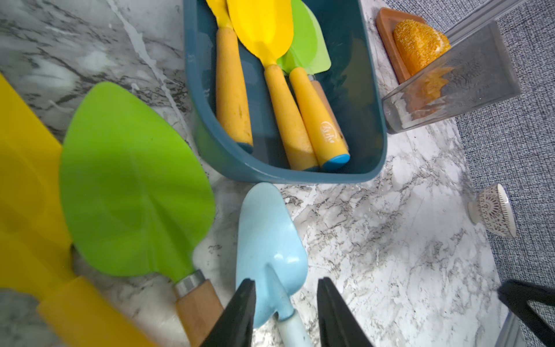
the blue shovel distance along gripper axis: 3 cm
the yellow scoop at pixel 74,308 L/R: left
distance from camera to the yellow scoop at pixel 74,308: 8 cm
